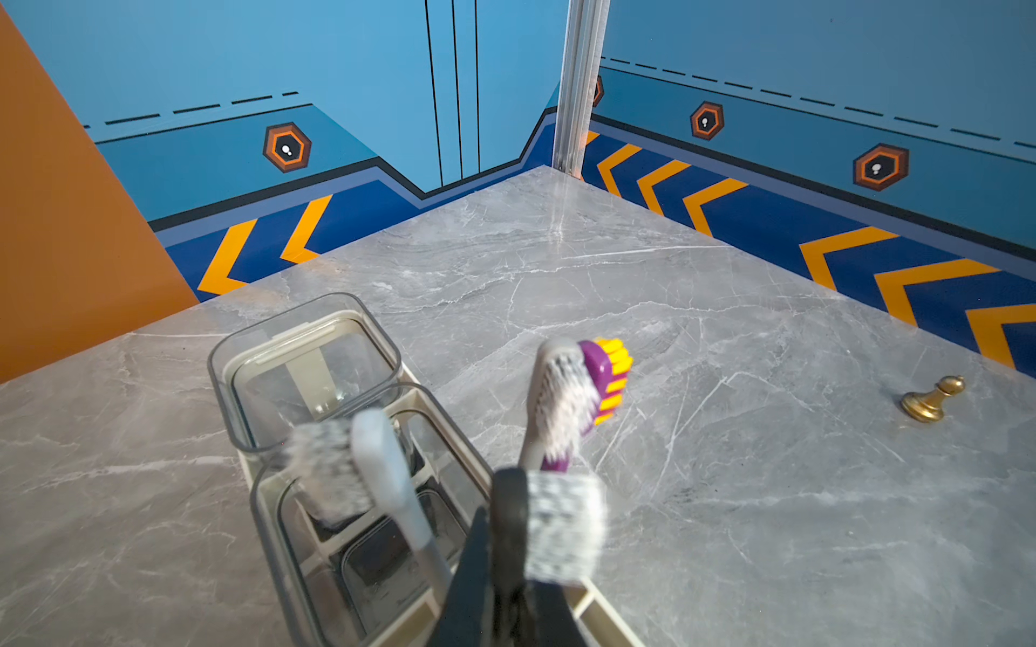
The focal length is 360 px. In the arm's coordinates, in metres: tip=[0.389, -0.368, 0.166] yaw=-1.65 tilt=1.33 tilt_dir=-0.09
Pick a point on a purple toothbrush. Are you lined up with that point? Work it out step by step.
Purple toothbrush: pixel (597, 369)
Going straight down, the gripper lands at: (507, 522)
Offset right in the picture: about 0.019 m
Offset up in the picture: about 0.017 m
Picture right, in the arm's axes = (cos(yaw), sin(yaw)) = (cos(-1.65), sin(-1.65)) = (-0.079, -0.997)
Picture up, in the arm's axes = (-sin(yaw), cos(yaw)) = (0.997, -0.079)
Move = offset right * picture right + offset up * picture up = 0.019 * (-0.079, -0.997) + 0.017 * (0.997, -0.079) = (0.015, -0.020) m
Target = tip + move = (0.389, -0.368) + (0.015, -0.020) = (0.404, -0.388) m
Length of the move = sqrt(0.015^2 + (-0.020)^2) = 0.025 m
Lined up (within 0.02 m)? 0.025 >= 0.02, so no
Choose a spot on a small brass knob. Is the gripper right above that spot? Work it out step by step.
Small brass knob: pixel (929, 400)
Going straight down, the gripper lands at: (507, 522)
Offset right in the picture: about 0.349 m
Offset up in the picture: about 0.141 m
Picture right, in the arm's axes = (cos(yaw), sin(yaw)) = (cos(-1.65), sin(-1.65)) = (-0.079, -0.997)
Picture up, in the arm's axes = (-sin(yaw), cos(yaw)) = (0.997, -0.079)
Move = offset right * picture right + offset up * picture up = 0.349 * (-0.079, -0.997) + 0.141 * (0.997, -0.079) = (0.113, -0.359) m
Target = tip + move = (0.389, -0.368) + (0.113, -0.359) = (0.502, -0.727) m
Length of the move = sqrt(0.113^2 + (-0.359)^2) = 0.376 m
Lined up (within 0.02 m)? 0.376 >= 0.02, so no
